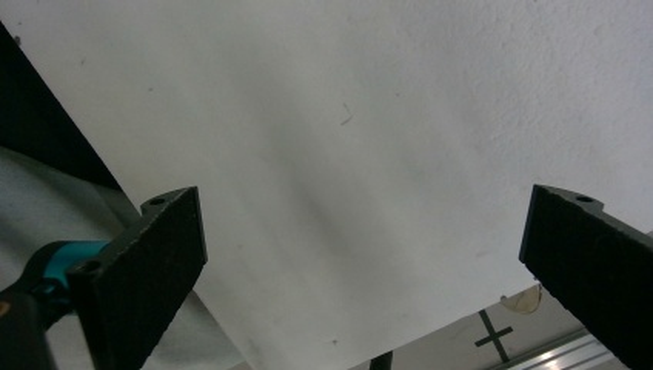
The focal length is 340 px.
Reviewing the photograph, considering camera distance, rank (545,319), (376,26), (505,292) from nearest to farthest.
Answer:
(376,26)
(505,292)
(545,319)

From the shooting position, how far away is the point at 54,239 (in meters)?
0.25

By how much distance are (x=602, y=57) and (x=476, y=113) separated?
5.1 cm

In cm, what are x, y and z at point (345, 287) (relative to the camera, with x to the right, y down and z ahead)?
(0.9, 4.6, 15.1)

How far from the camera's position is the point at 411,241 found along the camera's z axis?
0.15 m

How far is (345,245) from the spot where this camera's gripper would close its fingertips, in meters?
0.04

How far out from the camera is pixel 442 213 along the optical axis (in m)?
0.14

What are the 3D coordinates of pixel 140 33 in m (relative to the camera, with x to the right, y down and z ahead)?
(-0.073, -0.060, 0.131)

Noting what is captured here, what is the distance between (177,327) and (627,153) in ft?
0.96

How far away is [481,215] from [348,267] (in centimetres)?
6.1

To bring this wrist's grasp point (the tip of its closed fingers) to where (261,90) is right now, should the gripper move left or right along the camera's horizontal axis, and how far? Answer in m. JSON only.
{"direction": "left", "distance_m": 0.035}

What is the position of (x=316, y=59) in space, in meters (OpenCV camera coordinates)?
(-0.004, -0.049, 0.131)

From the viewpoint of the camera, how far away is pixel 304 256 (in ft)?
0.49

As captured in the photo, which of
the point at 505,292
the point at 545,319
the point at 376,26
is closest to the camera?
the point at 376,26

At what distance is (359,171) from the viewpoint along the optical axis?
5.50 inches

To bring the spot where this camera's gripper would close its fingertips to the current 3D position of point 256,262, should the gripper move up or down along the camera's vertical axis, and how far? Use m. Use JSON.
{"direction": "down", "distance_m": 0.028}

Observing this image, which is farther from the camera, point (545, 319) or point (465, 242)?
point (545, 319)

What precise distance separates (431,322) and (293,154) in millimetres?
99

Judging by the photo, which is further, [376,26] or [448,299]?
[448,299]

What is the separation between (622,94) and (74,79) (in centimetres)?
22.0

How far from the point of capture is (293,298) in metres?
0.15

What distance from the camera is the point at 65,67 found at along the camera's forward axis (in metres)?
0.13

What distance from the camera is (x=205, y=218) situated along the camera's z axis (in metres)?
0.15

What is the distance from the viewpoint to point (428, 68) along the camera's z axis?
0.13 m

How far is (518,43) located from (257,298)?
0.497 ft

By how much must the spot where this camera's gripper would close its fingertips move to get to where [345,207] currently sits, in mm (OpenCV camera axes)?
(0, 3, 31)

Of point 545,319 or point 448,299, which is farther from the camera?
point 545,319
